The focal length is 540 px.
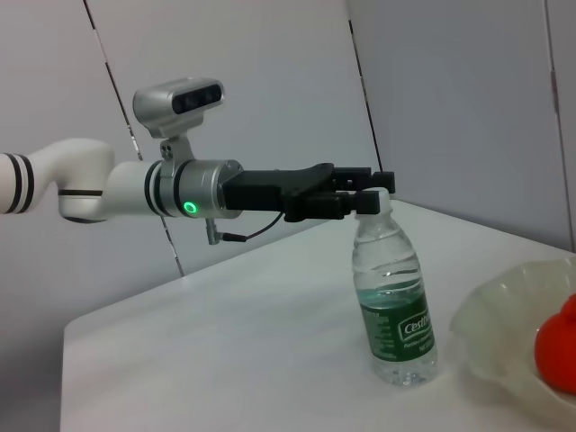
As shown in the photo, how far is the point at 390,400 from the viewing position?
1.586 feet

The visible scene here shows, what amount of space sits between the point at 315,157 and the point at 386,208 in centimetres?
50.2

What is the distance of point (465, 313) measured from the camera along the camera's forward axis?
1.610 ft

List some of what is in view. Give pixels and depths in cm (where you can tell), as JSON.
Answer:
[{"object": "clear bottle", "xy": [393, 298]}, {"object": "orange", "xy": [558, 346], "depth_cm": 42.9}, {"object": "pale fruit plate", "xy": [490, 315], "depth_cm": 50.3}]

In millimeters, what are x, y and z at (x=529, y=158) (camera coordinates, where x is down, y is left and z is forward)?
(-73, -290, 677)

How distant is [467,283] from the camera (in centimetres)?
64.7

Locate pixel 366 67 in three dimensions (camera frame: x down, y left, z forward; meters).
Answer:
(-0.254, -0.124, 0.928)

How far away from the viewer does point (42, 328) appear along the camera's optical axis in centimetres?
84.6

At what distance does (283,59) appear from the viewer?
2.924 feet

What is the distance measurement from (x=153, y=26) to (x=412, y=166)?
46.3cm

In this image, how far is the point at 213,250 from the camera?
925 millimetres

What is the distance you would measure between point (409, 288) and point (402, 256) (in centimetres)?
2.8

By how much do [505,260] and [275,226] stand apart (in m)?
0.410

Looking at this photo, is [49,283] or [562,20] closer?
[562,20]

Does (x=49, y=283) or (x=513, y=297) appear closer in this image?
(x=513, y=297)

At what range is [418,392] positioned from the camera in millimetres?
485

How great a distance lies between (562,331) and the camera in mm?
431
